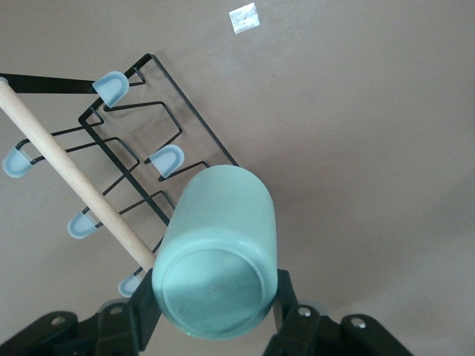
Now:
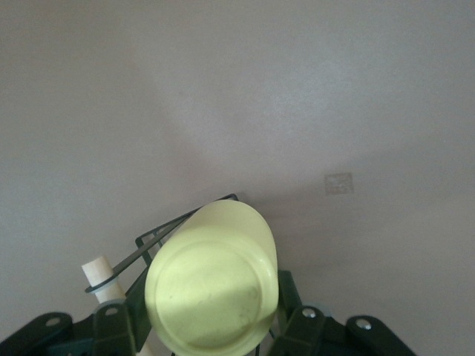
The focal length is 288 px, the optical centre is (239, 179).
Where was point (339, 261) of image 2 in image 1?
[261, 97]
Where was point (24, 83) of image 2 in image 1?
out of view
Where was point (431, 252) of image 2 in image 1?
[342, 67]
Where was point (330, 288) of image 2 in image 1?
[259, 126]
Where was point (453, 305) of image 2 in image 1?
[370, 114]
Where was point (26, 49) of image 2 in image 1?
out of view
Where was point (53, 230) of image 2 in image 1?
[9, 134]
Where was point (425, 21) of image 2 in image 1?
out of view
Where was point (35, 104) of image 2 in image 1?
out of view
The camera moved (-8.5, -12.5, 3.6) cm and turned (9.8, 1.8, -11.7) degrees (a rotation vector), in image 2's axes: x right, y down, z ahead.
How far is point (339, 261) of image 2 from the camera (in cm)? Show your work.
In image 1: (261, 97)
Lens distortion: small
Without the rotation = (261, 97) rotated by (-9.8, -1.8, 11.7) degrees = (262, 153)
Disparity in y = 153 - 261 = -108 px
Pixels from centre = 153 - 179 = -26 px
Depth = (focal length × move down - pixels from centre × move ahead) / disparity = (288 × (-12.5) - (-26) × 3.6) / (-108) = (-3600 - (-93.6)) / (-108) = -3506.4 / (-108) = 32.5 cm
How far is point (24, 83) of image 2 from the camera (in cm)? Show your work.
In image 1: out of view, so can't triangulate
Depth by eye ≈ 34.5 cm
